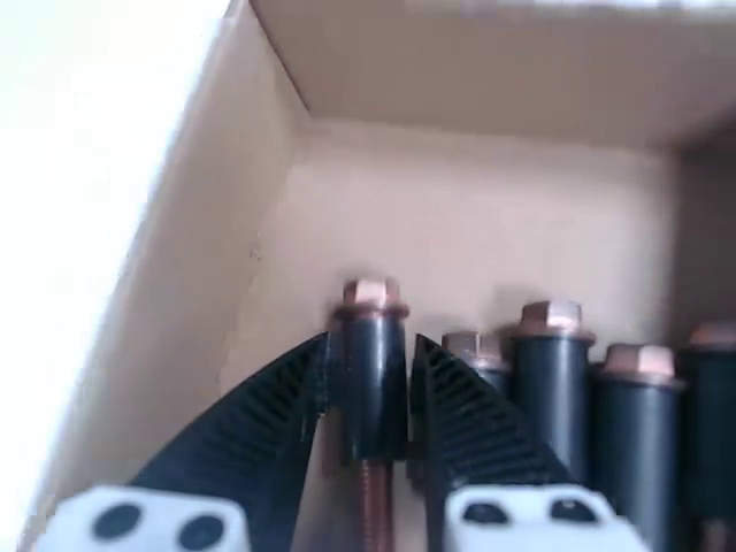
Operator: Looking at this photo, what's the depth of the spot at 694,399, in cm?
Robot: I'd estimate 12.7 centimeters.
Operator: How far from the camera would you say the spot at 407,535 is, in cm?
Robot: Depth: 14.2 centimeters.
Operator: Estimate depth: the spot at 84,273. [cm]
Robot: Its depth is about 20.1 centimeters.
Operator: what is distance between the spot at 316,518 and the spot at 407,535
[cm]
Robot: approx 2.7 centimeters
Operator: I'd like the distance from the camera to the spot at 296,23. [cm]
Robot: Depth: 16.4 centimeters.
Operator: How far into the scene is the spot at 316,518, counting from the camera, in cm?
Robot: Looks like 15.0 centimeters.
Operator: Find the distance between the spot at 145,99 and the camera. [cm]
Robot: About 23.0 centimeters from the camera.
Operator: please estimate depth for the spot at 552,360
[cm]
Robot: 13.1 centimeters from the camera.
